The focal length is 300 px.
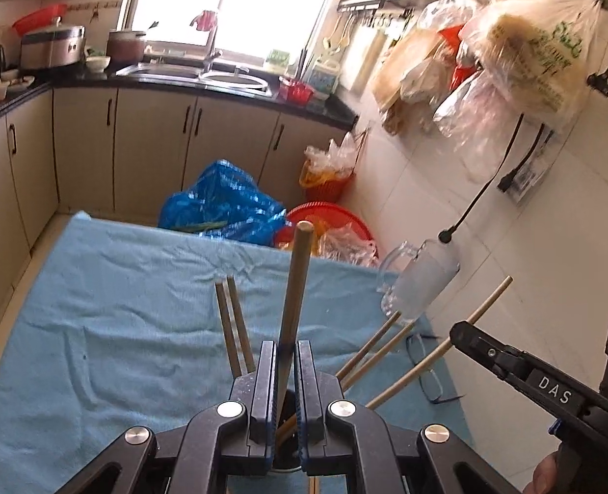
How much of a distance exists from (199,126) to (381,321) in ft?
3.67

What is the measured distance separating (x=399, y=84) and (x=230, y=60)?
3.746 ft

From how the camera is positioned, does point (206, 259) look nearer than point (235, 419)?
No

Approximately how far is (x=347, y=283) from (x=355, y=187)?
2.430 feet

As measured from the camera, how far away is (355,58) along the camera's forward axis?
128.8 centimetres

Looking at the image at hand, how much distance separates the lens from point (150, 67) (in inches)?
48.27

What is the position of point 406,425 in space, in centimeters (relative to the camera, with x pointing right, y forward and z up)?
(15.5, 37.1, -25.8)

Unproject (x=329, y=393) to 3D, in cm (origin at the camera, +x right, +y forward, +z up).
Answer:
(0.8, 8.5, -4.5)

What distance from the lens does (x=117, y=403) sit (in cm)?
25.6

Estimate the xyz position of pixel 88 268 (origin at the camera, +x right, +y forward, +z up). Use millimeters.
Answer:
(-324, 370, -25)

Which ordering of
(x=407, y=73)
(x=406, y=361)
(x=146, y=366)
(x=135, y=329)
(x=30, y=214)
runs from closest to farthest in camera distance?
(x=146, y=366), (x=135, y=329), (x=406, y=361), (x=407, y=73), (x=30, y=214)

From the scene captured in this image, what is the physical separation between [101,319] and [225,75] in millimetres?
1418

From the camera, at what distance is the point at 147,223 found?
1.46 metres

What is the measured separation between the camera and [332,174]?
1180 millimetres

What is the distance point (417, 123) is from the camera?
0.86 meters

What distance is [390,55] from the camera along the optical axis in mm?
901

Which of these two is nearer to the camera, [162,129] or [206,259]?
[206,259]

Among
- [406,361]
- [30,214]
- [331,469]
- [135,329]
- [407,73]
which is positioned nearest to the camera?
[331,469]

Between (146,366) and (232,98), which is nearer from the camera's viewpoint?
(146,366)

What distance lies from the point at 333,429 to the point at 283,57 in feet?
6.12

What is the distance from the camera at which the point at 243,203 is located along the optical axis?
800mm

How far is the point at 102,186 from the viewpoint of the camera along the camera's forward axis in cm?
126.4

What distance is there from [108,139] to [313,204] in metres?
1.01
